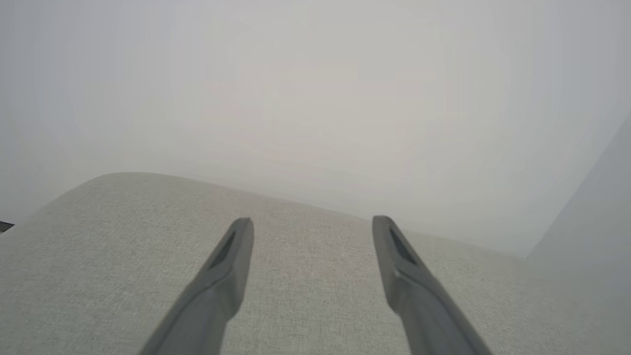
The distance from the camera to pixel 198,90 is 59.4 centimeters.
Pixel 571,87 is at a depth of 58.9 centimeters.
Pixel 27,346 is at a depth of 20.2 centimeters.
